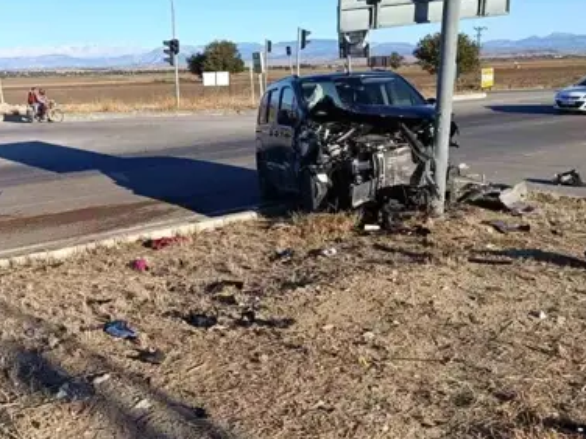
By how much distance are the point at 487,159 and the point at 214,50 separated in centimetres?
6637

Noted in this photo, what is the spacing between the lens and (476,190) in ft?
30.0

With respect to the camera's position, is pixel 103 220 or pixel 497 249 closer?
pixel 497 249

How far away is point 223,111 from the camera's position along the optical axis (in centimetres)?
3326

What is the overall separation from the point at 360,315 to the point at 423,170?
11.5 ft

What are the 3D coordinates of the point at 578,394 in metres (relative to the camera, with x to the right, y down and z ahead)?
(1.47, 0.91, 4.01)

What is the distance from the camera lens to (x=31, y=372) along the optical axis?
429cm

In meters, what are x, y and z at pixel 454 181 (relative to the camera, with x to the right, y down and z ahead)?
(1.91, -0.46, 8.93)

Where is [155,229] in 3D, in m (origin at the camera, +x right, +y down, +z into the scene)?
(-1.59, 0.12, 8.26)

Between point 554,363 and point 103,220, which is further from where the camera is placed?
point 103,220

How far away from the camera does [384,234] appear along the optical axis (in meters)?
7.87

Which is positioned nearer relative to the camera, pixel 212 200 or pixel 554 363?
pixel 554 363

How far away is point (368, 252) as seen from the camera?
7.09 metres

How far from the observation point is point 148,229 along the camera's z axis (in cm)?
831

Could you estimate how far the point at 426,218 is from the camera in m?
8.27

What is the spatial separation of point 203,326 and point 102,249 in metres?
2.73

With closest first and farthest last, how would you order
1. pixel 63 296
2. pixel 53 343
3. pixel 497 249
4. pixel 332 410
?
pixel 332 410 → pixel 53 343 → pixel 63 296 → pixel 497 249

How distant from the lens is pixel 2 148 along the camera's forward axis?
19.4 meters

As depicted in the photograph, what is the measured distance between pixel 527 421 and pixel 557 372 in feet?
2.21

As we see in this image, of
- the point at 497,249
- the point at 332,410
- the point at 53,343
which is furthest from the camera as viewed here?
the point at 497,249

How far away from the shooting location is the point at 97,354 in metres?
4.56

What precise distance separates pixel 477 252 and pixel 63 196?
23.6ft

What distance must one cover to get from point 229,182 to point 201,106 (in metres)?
23.0
